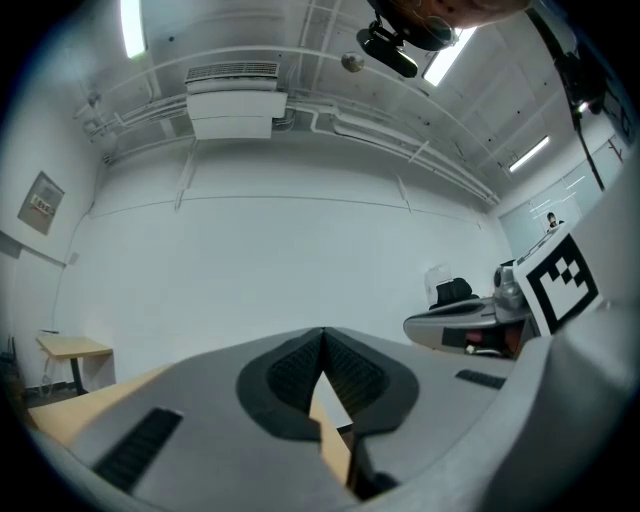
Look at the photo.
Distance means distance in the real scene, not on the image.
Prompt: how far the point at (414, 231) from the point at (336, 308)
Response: 1.22 m

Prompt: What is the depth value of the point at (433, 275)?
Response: 1.20 m

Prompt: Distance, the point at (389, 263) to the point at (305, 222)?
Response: 0.80 m

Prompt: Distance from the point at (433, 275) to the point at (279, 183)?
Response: 1.63 m

